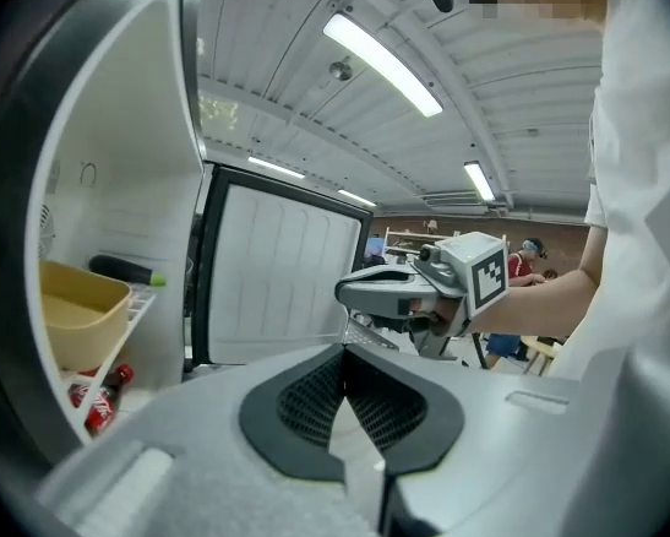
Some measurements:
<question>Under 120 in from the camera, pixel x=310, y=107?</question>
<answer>Yes.</answer>
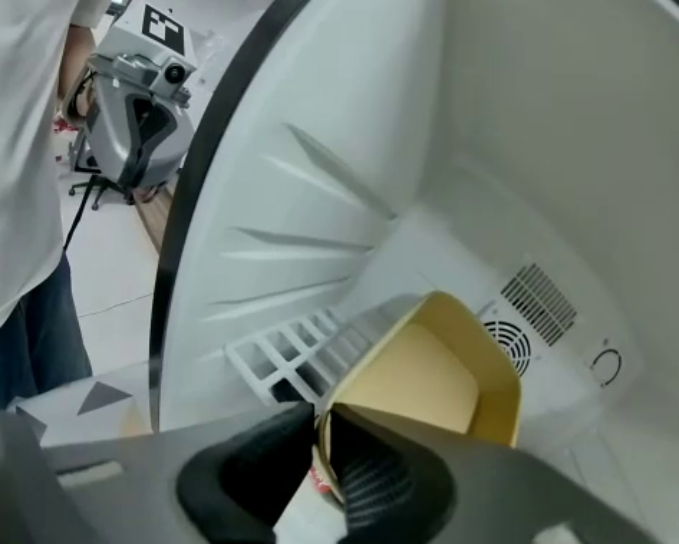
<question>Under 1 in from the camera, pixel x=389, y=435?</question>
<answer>No.</answer>
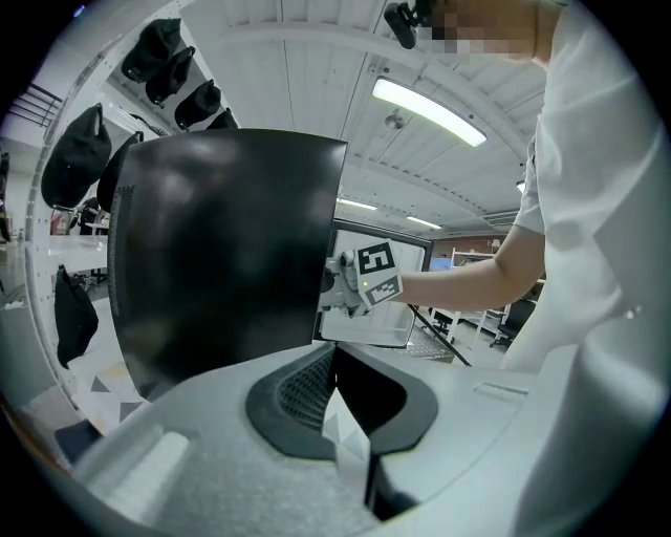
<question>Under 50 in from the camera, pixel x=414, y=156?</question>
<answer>No.</answer>
